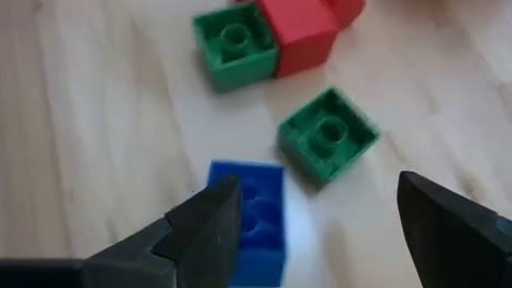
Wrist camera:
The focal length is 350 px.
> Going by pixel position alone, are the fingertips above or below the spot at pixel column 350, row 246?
above
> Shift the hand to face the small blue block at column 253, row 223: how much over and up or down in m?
0.02 to the left, 0.02 down
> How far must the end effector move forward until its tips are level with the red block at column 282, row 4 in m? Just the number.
0.08
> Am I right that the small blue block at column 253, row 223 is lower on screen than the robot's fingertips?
yes
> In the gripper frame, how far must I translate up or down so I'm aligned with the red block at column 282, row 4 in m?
0.05 up
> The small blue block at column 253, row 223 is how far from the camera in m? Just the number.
0.13
